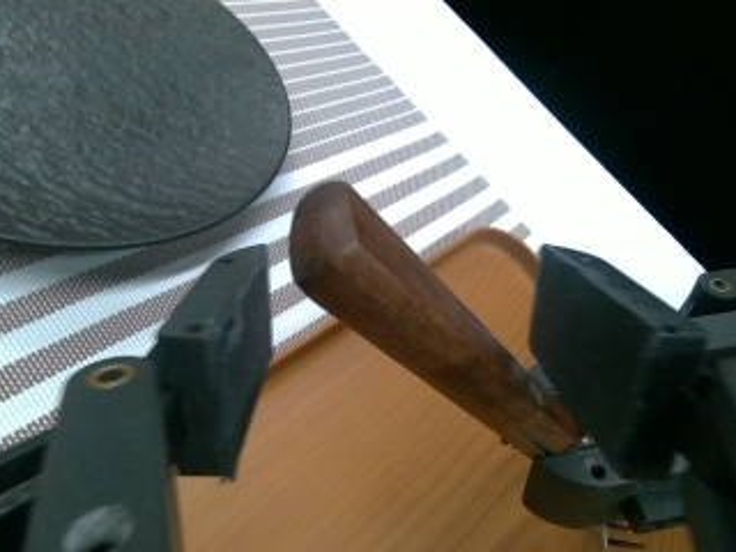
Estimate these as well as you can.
So how far away from us is the spot at 265,77 in this picture, in centimetres?
Answer:
28.1
Checking: how far is the spot at 157,104 from my camera right now, in centimetres?
Answer:
25.0
With the spot at 456,385 as zero, what's the depth of the spot at 320,332, in centimetres?
Answer:
14.0
